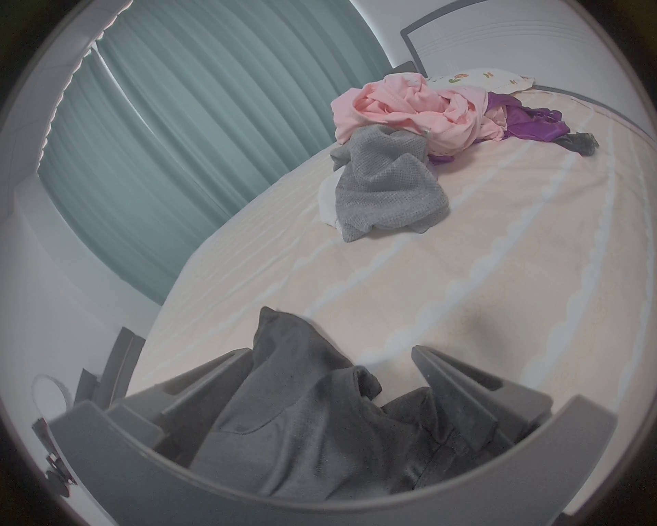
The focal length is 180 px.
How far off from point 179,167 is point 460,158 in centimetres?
160.1

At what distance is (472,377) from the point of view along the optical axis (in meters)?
0.05

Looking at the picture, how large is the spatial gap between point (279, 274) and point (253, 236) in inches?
10.01

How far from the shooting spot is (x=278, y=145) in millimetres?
1065

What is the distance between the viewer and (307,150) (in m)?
1.13

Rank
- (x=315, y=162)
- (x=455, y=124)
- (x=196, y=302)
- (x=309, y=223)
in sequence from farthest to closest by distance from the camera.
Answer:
(x=315, y=162)
(x=196, y=302)
(x=309, y=223)
(x=455, y=124)

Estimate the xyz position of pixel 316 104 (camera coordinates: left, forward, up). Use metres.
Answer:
(0.087, 0.952, 1.072)

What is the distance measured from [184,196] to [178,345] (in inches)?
52.16

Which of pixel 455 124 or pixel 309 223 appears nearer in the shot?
pixel 455 124

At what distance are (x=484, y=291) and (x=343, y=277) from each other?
0.420 ft

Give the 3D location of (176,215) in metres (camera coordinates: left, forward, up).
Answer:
(1.269, 1.164, 0.389)

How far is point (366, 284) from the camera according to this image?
164 mm

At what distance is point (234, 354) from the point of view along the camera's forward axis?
0.08m

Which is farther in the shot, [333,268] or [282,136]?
[282,136]

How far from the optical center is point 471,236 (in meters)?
0.13

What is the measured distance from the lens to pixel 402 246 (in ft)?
0.56

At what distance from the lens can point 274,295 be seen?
22.6cm

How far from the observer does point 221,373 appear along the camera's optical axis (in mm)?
61

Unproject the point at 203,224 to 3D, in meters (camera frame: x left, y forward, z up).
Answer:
(1.049, 1.271, 0.318)

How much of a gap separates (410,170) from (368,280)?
0.412ft

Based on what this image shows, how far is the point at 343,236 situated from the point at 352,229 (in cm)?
2.7

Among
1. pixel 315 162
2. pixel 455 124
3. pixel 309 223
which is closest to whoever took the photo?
pixel 455 124

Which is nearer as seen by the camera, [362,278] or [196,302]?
[362,278]
